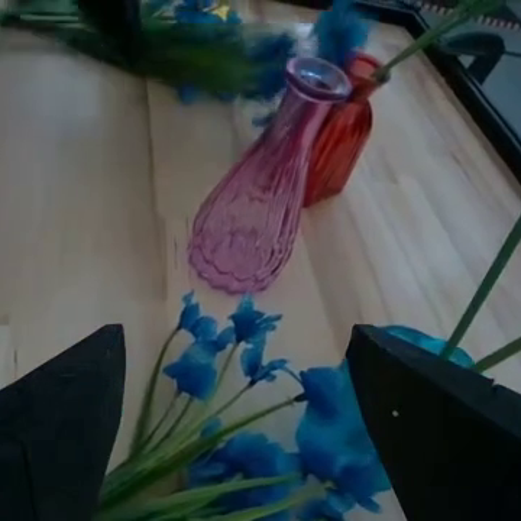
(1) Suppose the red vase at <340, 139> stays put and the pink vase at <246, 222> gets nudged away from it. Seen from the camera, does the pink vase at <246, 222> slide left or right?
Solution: Left.
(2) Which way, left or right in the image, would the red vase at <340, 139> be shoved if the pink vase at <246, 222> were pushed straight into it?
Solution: Right.
